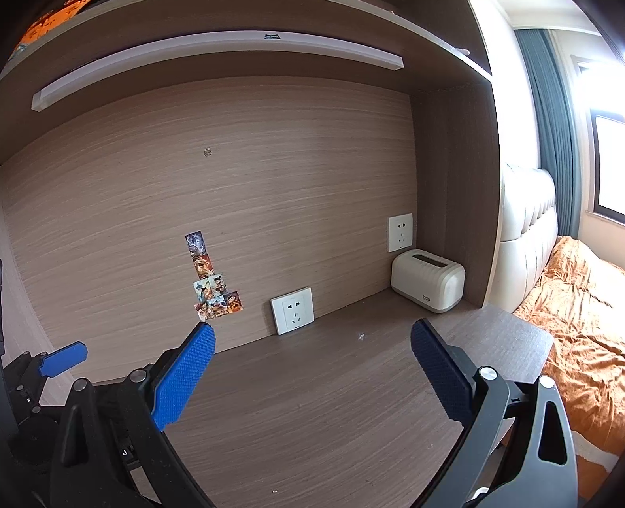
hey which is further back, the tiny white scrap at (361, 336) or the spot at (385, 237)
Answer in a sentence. I'd go with the spot at (385, 237).
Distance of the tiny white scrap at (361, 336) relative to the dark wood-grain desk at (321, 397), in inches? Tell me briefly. 6.4 inches or so.
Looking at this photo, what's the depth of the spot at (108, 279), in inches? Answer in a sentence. It's 12.0 inches away.
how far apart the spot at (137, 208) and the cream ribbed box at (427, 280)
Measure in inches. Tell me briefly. Roughly 22.4 inches in a straight line.
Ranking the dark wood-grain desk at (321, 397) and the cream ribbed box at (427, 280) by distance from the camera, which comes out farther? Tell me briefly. The cream ribbed box, I'd say.
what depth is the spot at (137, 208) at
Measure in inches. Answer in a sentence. The spot at (137, 208) sits about 12.1 inches away.
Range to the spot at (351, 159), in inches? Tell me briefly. Close to 18.1 inches.
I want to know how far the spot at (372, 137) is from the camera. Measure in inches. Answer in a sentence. The depth is 18.4 inches.
